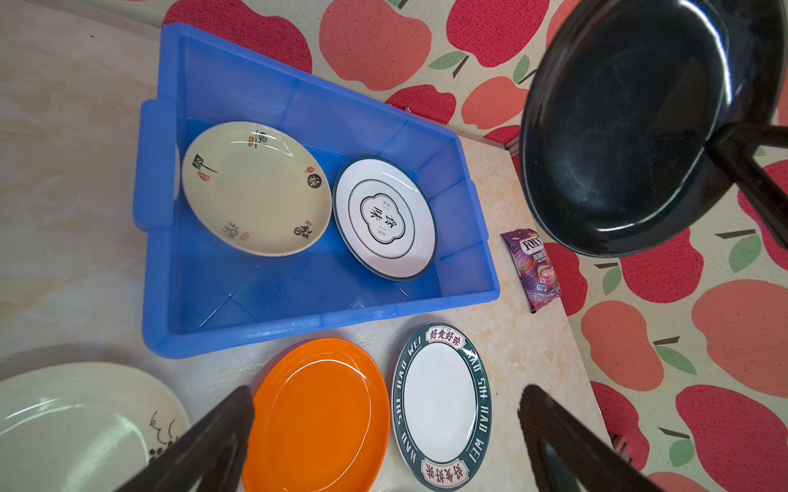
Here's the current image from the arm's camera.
**To centre the cream lettered plate near (255,187) in view, should the wrist camera pan right or left?**
Left.

**When adding a border on one side to centre the cream lettered plate near (255,187), which side is left without a border, right or left?**
Right.

